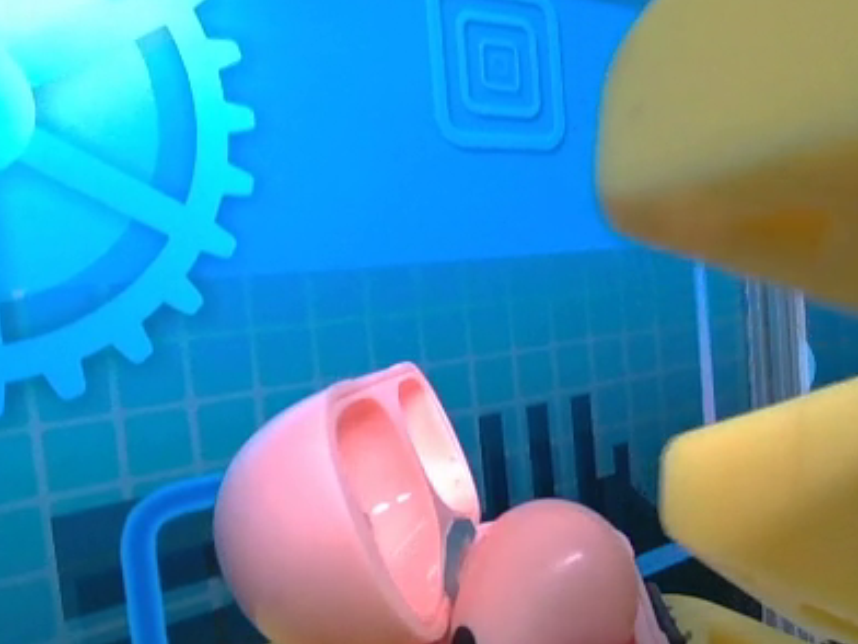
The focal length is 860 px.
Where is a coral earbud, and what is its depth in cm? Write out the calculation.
Pixel: (546, 583)
Edge pixels: (457, 587), (635, 614)
Span in the image = √((635 - 457)² + (614 - 587)²) = 180 px
True span ≈ 1.5 cm
Depth = focal length × true span / span in the image = 860 × 1.5 / 180 = 7.2 cm
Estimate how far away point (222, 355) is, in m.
0.469
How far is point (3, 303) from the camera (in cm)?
40.0
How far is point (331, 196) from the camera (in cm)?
51.1
